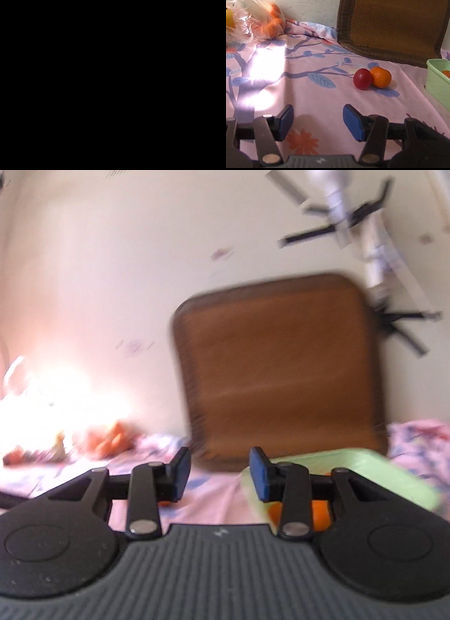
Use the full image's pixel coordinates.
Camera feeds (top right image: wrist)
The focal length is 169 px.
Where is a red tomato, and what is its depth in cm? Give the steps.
Pixel: (362, 79)
Endpoints: (355, 86), (370, 72)
Span in pixels = sqrt((370 - 355)^2 + (86 - 72)^2) = 21 px
True span ≈ 3.0 cm
Distance from the camera = focal length * true span / span in pixels = 169 * 3.0 / 21 = 24.1 cm
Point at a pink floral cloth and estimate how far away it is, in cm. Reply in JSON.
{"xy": [271, 94], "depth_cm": 18.3}
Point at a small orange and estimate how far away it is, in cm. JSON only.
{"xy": [380, 77], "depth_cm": 24.2}
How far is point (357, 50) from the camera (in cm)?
37.6
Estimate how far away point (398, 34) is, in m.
0.438
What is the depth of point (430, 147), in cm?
5.8
